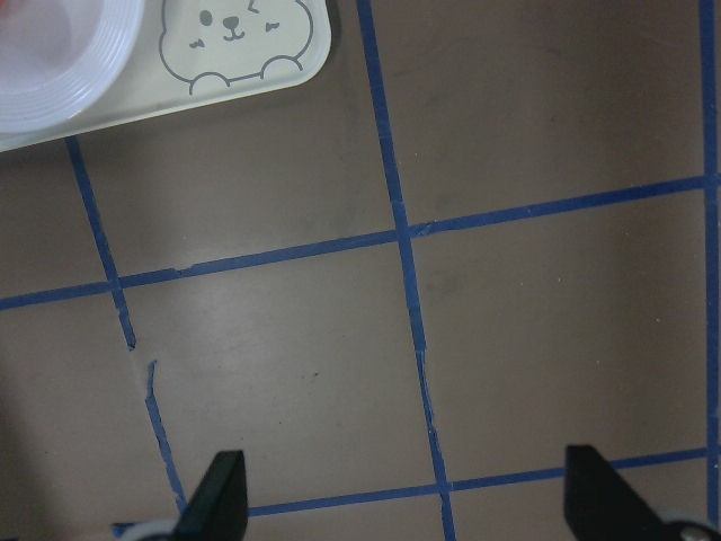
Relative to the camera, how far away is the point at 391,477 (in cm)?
47.4

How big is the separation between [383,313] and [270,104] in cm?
18.8

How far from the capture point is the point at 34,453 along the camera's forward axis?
47.9cm

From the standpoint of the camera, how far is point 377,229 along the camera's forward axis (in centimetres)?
41.6

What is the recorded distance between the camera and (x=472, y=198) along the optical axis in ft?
1.333

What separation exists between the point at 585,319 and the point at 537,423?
0.101 meters

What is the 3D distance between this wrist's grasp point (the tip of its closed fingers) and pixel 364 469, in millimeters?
337

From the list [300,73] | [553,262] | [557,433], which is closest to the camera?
[300,73]

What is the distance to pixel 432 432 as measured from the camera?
46.0cm

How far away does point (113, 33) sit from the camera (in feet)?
1.240

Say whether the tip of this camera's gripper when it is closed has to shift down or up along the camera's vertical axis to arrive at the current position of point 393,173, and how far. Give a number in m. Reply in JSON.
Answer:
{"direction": "up", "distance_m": 0.133}

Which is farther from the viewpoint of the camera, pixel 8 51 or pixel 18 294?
pixel 18 294

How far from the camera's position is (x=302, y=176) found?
40.7 cm

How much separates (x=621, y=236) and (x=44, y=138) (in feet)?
1.498

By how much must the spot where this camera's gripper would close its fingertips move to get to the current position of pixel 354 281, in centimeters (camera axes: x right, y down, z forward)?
(-2.1, -4.8, 26.8)

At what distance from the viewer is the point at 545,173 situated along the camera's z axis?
0.399 meters

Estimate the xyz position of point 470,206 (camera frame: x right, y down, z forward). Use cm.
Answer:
(8.1, -4.7, 40.8)

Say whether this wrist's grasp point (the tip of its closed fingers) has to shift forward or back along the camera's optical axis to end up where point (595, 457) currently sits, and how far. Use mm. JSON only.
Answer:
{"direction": "back", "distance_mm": 24}

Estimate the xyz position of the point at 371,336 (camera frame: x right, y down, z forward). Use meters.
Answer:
(0.003, 0.059, 0.439)

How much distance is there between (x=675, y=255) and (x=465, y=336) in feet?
0.579

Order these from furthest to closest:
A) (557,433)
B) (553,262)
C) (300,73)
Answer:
(557,433)
(553,262)
(300,73)

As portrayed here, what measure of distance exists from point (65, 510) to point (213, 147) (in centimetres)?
37.6

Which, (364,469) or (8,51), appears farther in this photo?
(364,469)

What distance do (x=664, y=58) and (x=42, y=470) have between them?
629 millimetres

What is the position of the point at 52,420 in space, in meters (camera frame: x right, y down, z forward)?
(-0.285, 0.139, 0.468)

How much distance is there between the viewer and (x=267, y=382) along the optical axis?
452 mm
